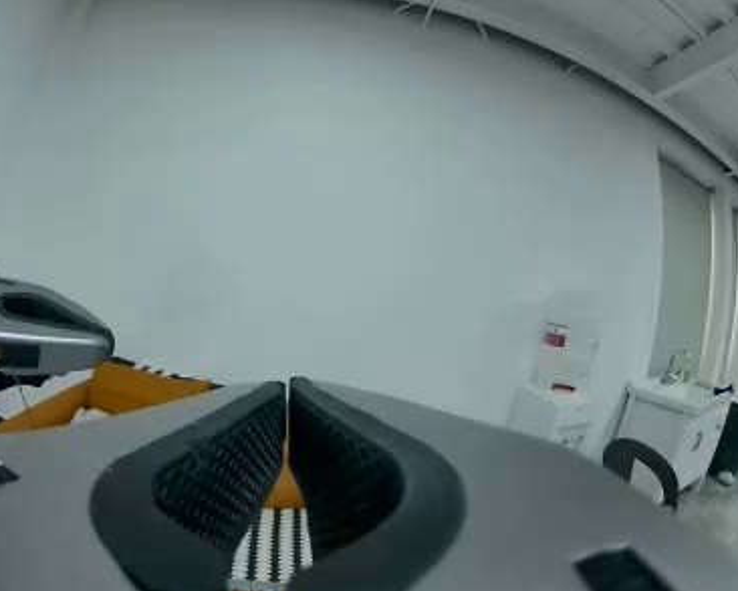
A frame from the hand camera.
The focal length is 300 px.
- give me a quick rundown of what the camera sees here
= A grey gripper with dark textured fingers fills the bottom of the view, with another similar grey device at the left edge. Behind them are something orange and box-like and a black-and-white patterned surface. The background is a big plain white wall, with a small sink cabinet and other white furniture off to the right.
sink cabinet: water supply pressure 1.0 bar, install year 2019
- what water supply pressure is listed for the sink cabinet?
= The listed water supply pressure is 1.0 bar.
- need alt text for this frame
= Wrist-camera view over a closed gripper toward a large blank white wall in a bright room.
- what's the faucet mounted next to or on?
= On the white sink cabinet
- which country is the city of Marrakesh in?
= Marrakesh is in Morocco.
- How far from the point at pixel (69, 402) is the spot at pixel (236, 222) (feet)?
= 4
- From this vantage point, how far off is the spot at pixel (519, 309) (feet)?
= 6
